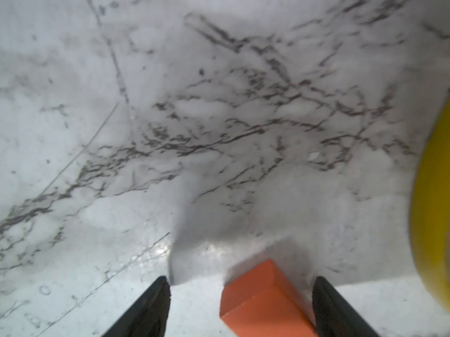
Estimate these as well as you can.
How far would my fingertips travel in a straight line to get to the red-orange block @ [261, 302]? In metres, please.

0.012

